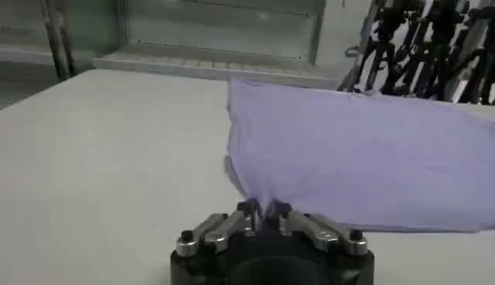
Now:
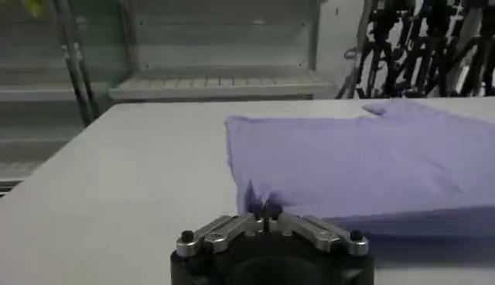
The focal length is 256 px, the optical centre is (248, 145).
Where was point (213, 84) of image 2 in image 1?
[207, 66]
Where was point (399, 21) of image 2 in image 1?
[405, 22]
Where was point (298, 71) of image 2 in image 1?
[297, 63]
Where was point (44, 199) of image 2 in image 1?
out of view
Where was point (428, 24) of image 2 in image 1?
[434, 29]
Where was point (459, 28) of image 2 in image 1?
[462, 38]
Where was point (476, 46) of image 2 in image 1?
[478, 57]
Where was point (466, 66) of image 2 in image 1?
[464, 81]
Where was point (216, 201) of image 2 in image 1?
[189, 180]
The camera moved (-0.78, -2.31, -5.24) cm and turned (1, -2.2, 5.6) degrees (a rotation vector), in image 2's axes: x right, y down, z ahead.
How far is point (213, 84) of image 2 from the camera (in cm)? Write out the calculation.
In image 1: (207, 66)
Lens distortion: small
Without the rotation = (207, 66) rotated by (-1, 2.2, -5.6) degrees = (210, 75)
Disparity in y = 75 − 84 = -9 px, too small to triangulate
Estimated depth ≈ 105.4 cm
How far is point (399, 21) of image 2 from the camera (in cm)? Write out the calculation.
In image 1: (405, 22)
Lens distortion: small
Without the rotation = (405, 22) rotated by (-1, 2.2, -5.6) degrees = (404, 9)
Disparity in y = 9 − 21 = -12 px
Pixels from centre = 9 − 145 = -136 px
Depth = (focal length × move down − pixels from centre × move ahead) ÷ disparity = (256 × (-2.31) − (-136) × (-5.24)) ÷ (-12) = (-591.36 − 712.64) ÷ (-12) = -1304 ÷ (-12) = 108.7 cm
